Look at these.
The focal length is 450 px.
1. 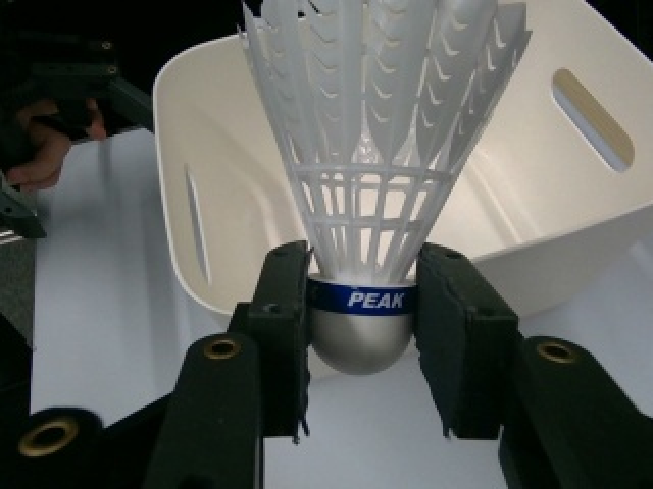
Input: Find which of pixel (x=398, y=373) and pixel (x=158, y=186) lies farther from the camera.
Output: pixel (x=158, y=186)
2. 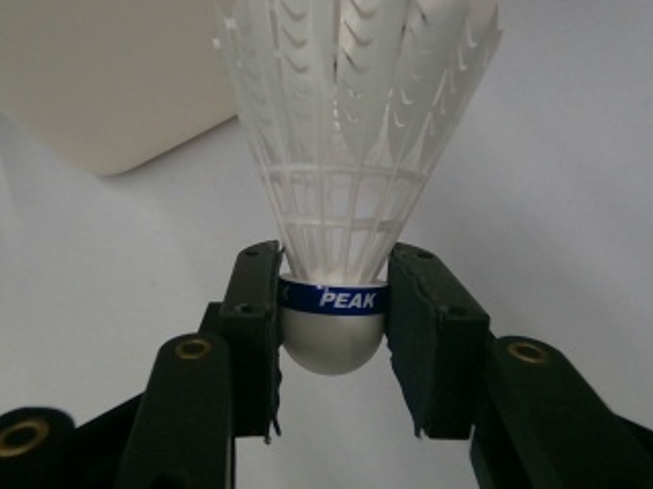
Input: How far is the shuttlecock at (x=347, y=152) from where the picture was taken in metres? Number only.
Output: 0.08
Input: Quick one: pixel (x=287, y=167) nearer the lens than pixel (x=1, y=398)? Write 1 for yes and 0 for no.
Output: 1
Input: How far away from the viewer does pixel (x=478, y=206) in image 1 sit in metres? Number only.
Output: 0.37
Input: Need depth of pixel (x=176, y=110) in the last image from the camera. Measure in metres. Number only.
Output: 0.21
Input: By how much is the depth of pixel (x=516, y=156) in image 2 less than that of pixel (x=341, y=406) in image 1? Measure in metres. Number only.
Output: 0.07
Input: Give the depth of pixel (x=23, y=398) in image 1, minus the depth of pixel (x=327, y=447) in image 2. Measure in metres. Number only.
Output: 0.30
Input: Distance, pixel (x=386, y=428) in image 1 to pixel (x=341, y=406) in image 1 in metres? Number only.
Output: 0.03
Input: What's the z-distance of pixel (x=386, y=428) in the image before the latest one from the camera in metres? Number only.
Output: 0.29
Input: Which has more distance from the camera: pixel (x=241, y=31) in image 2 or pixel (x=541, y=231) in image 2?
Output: pixel (x=541, y=231) in image 2
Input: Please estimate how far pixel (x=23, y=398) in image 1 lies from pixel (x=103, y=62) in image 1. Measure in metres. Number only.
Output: 0.40
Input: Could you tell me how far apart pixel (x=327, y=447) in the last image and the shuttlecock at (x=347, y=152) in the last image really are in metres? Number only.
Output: 0.14
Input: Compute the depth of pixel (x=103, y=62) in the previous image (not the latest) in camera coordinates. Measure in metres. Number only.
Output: 0.28
